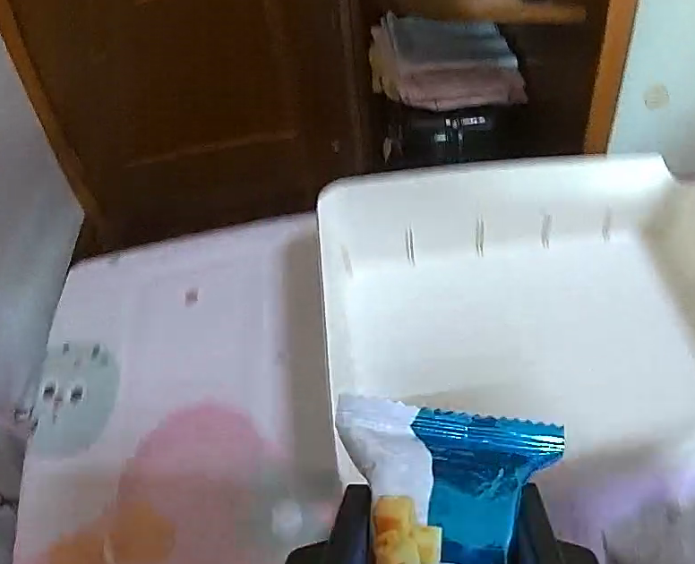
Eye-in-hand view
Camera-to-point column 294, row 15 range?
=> Close to 1224 millimetres.
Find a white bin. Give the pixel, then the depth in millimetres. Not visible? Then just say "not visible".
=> column 526, row 329, 404 millimetres
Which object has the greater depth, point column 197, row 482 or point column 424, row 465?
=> Point column 197, row 482 lies farther out.
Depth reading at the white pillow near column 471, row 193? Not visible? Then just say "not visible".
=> not visible
